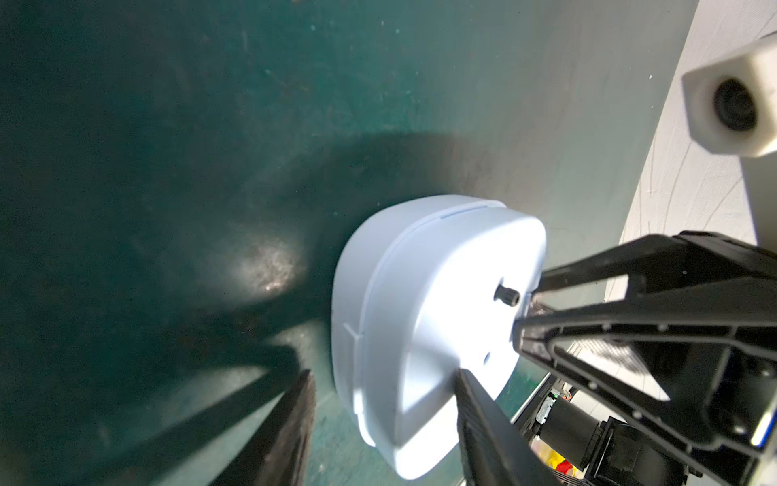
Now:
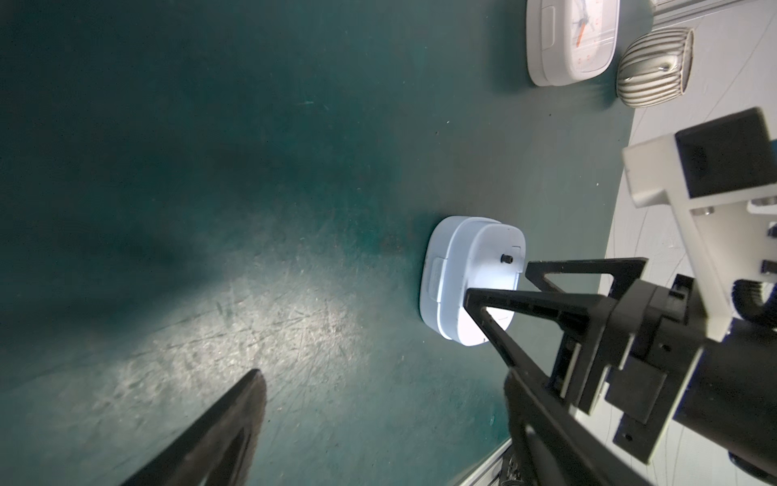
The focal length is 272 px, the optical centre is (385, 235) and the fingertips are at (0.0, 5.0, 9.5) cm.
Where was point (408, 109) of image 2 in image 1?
out of view
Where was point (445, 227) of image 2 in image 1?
[370, 242]
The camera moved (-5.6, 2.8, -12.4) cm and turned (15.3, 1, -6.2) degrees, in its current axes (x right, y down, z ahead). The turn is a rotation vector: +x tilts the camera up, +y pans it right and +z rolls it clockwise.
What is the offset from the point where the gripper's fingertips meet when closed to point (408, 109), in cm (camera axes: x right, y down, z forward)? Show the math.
Match in image 1: out of view, so can't triangulate
Depth ~ 17.5 cm
Right of the camera ~ 1.5 cm
Down from the camera ~ -7.6 cm
From the fingertips = (right, down, depth) - fingertips = (1.5, -7.6, 17.5) - (0.0, 5.0, 9.5) = (1.5, -12.6, 8.0) cm
Between the fingers? no
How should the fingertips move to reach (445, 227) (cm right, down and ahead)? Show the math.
Match in image 1: (370, 242)
Lens distortion: small
Without the rotation = (370, 242) rotated by (-15.3, -1, 6.2) degrees = (360, 315)
Parallax in y = 315 - 227 = 88 px
Pixels from centre = 315 - 235 = 80 px
Depth = (focal length * move down - pixels from centre * move ahead) / parallax = (272 * 2.8 - 80 * (-12.4)) / 88 = (761.6 - (-992)) / 88 = 1753.6 / 88 = 19.9 cm
Right of the camera = (x - centre x) * depth / focal length = (445 - 385) * 19.9 / 272 = 4.4 cm
Down from the camera = (y - centre y) * depth / focal length = (227 - 235) * 19.9 / 272 = -0.6 cm
From the fingertips = (right, down, depth) - fingertips = (4.4, -0.6, 19.9) - (0.0, 5.0, 9.5) = (4.4, -5.6, 10.4) cm
Between the fingers? no
